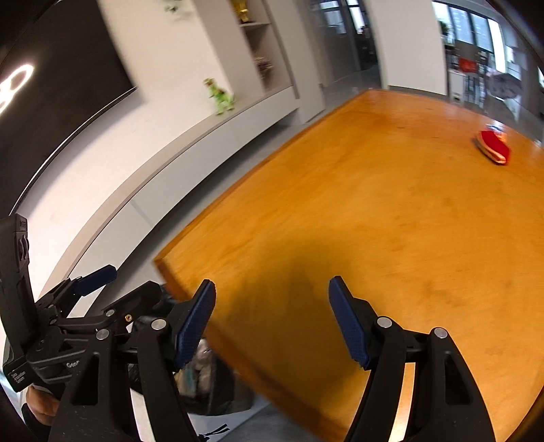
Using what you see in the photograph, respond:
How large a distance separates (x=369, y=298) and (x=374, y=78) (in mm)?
3385

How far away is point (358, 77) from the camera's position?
2.352m

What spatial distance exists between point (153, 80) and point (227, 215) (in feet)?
3.518

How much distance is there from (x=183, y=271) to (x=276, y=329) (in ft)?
0.424

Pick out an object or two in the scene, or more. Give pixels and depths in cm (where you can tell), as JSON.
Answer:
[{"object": "bin", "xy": [204, 367], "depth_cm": 48.1}, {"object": "dark screen", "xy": [51, 119]}]

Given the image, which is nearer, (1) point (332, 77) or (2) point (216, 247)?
(2) point (216, 247)

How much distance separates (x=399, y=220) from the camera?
0.601 ft

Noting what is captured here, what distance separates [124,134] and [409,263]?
1.169m

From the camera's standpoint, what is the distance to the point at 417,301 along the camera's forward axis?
12.9 cm

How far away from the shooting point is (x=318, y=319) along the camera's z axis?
0.486 ft

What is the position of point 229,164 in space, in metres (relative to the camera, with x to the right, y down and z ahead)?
(-0.281, -0.428, 1.314)

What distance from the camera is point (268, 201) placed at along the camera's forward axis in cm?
25.9

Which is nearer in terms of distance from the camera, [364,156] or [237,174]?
[364,156]

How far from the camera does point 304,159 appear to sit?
0.993 feet

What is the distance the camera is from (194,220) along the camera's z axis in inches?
10.98

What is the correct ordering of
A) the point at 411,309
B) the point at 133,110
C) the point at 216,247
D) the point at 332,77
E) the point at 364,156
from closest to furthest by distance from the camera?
the point at 411,309 → the point at 216,247 → the point at 364,156 → the point at 133,110 → the point at 332,77

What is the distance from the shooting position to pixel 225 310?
0.577 ft

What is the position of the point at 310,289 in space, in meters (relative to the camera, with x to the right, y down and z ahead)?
(0.032, 0.051, 0.167)
